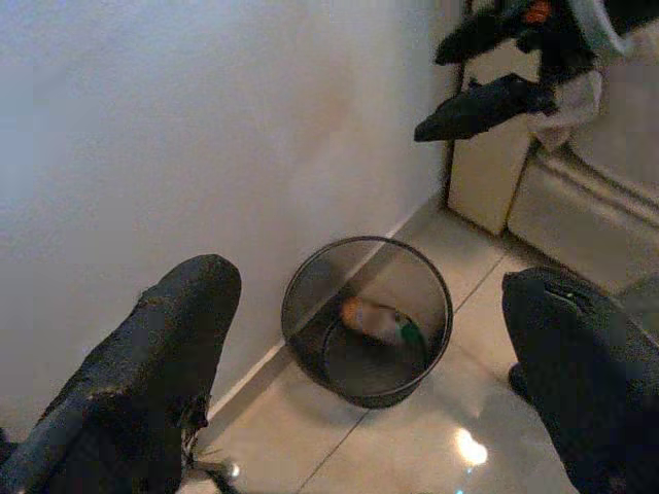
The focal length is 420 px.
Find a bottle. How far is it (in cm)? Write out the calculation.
Pixel: (378, 321)
Opposite edges: (342, 306), (423, 339)
Apparent size = sqrt((423 - 342)**2 + (339 - 306)**2) = 87 px
Real size ~ 16.5 cm
Depth = focal length * real size / apparent size = 420 * 16.5 / 87 = 79.7 cm
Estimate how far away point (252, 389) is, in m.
0.779
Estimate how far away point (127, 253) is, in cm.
38.3
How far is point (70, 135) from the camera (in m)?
0.293
